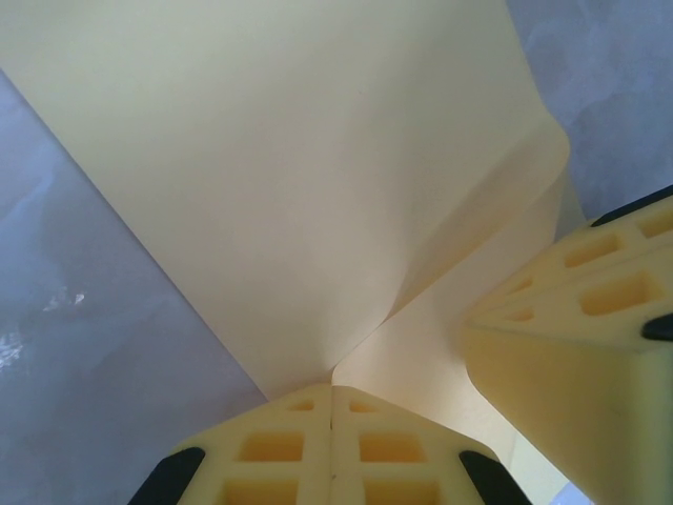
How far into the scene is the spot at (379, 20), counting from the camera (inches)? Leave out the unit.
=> 3.3
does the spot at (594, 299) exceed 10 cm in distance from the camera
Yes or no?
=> no
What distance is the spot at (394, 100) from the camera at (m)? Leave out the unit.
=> 0.089
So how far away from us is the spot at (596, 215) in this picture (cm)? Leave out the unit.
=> 11.6
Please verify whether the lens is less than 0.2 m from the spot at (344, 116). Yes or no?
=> yes
